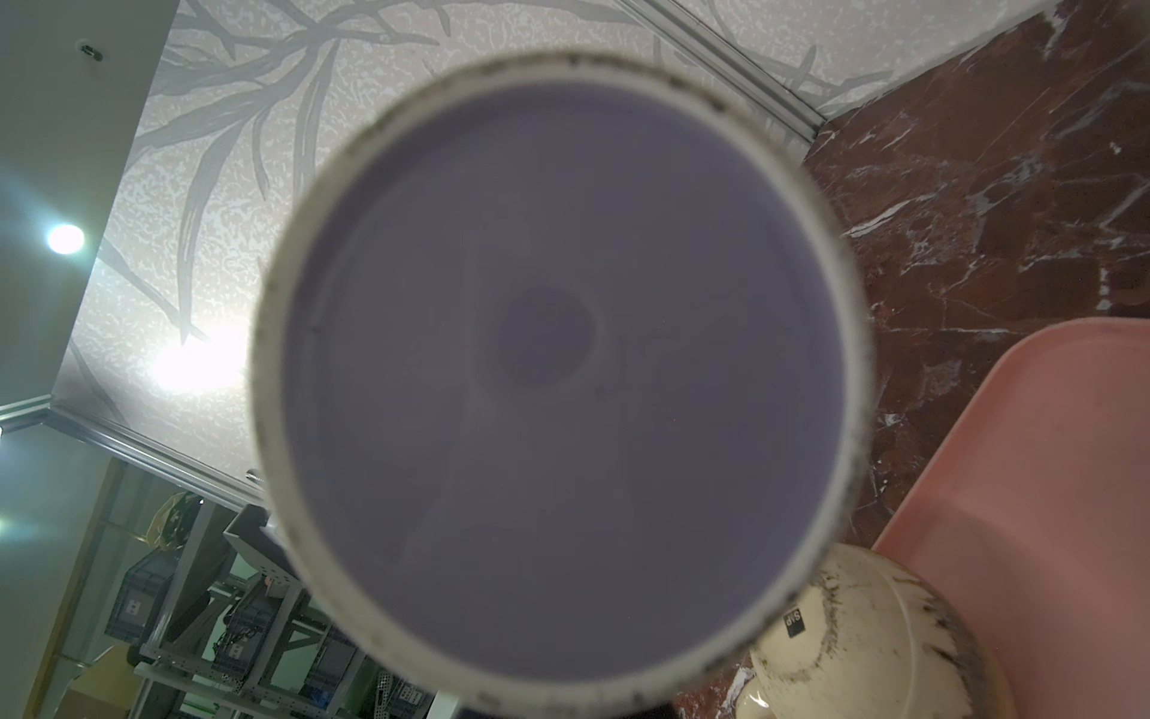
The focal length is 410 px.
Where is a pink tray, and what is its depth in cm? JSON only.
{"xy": [1020, 525], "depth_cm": 21.4}
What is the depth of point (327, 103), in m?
0.648
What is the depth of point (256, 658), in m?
2.164
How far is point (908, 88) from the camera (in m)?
0.474
